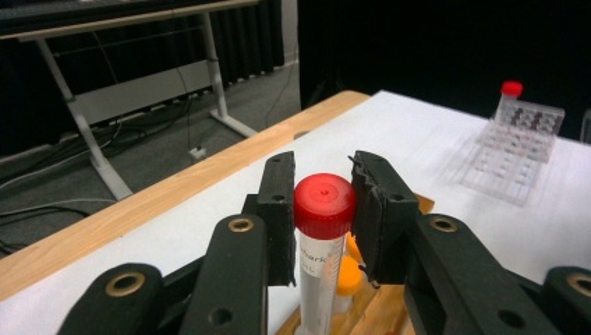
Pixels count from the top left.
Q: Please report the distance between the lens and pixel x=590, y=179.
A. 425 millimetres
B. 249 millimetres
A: A. 425 millimetres
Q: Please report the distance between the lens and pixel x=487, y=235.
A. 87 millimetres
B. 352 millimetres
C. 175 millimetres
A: B. 352 millimetres
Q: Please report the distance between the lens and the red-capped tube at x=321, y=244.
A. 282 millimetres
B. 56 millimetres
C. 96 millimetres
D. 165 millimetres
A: C. 96 millimetres
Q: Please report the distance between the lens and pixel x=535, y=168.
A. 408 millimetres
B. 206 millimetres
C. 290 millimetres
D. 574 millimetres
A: A. 408 millimetres
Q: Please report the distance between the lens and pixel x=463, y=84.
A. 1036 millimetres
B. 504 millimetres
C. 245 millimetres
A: A. 1036 millimetres
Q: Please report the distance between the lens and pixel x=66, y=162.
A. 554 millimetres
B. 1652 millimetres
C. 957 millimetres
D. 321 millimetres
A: B. 1652 millimetres
